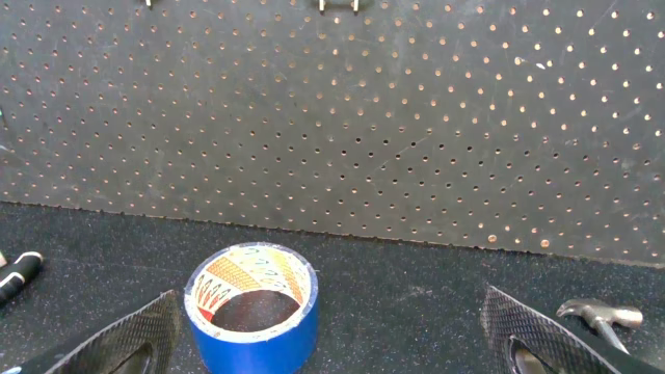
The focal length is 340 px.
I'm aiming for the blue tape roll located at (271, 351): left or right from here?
left
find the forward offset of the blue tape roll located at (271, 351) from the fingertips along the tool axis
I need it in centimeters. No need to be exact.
6
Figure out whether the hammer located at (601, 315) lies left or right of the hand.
right
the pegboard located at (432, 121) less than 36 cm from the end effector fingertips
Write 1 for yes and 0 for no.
1
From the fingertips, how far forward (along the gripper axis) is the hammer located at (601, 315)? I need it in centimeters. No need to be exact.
11
